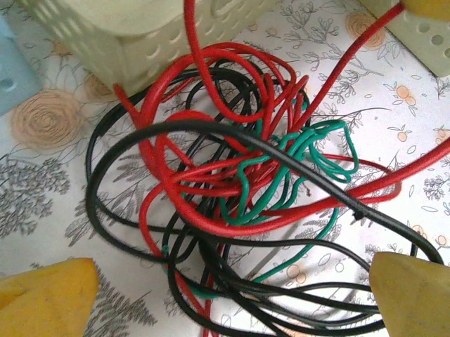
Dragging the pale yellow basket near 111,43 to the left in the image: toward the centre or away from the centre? Away from the centre
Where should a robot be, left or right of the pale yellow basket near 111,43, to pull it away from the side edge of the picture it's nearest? Right
